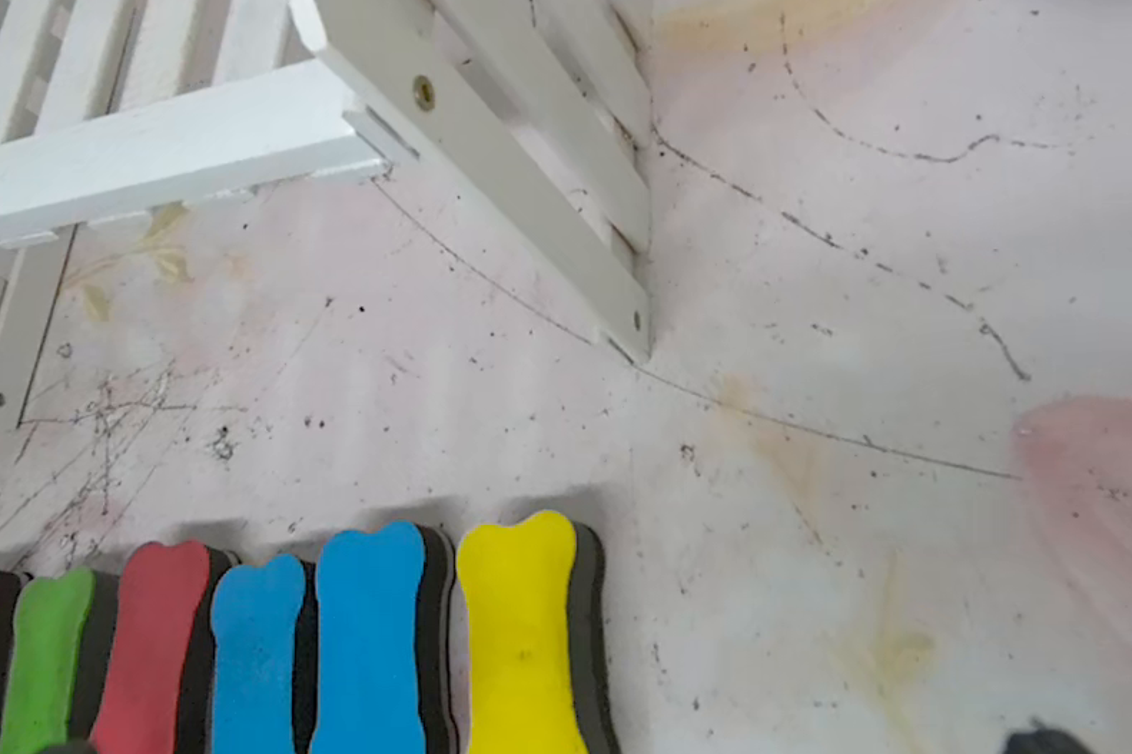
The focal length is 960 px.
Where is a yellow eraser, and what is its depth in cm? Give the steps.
Position in the image: (525, 666)
Opposite edges: (469, 672), (603, 663)
Size in the image = sqrt((603 - 469)^2 + (672 - 663)^2) = 134 px
True size ≈ 3.6 cm
Distance = focal length * true size / size in the image = 960 * 3.6 / 134 = 25.8 cm
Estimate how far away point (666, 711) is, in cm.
25.4
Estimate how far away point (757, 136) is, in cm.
31.0
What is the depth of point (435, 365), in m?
0.330
